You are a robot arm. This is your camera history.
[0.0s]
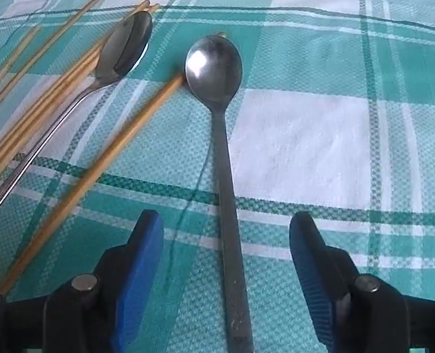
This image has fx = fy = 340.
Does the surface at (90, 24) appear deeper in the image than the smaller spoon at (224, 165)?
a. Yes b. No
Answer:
a. Yes
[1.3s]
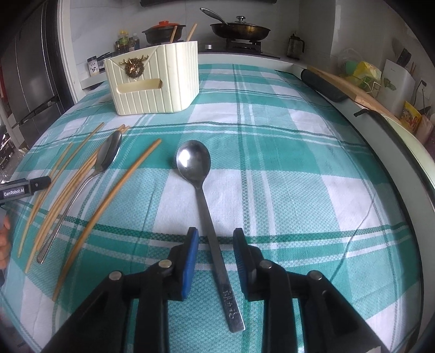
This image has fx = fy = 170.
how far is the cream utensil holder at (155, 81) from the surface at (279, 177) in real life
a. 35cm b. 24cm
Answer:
b. 24cm
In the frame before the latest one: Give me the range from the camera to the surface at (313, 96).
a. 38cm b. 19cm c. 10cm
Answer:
b. 19cm
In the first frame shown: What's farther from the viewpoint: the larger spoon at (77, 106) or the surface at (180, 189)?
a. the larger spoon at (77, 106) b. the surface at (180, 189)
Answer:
a. the larger spoon at (77, 106)
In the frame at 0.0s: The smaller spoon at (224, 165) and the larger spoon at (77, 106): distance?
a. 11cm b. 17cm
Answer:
a. 11cm
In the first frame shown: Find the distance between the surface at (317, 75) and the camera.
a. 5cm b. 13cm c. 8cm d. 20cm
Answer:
d. 20cm
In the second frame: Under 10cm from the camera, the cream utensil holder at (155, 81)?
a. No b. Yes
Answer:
a. No
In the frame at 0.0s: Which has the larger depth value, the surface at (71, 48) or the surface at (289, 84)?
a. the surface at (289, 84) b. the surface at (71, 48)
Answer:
b. the surface at (71, 48)
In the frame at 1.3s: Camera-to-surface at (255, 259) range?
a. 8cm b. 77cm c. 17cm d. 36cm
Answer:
a. 8cm
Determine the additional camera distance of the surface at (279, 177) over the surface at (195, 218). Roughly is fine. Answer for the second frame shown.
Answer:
3cm
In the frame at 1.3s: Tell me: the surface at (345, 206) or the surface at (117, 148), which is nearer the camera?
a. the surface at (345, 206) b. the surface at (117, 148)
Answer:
a. the surface at (345, 206)
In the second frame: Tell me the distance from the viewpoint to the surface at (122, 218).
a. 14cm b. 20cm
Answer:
a. 14cm
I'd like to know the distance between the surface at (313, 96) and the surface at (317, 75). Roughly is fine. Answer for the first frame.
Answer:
2cm
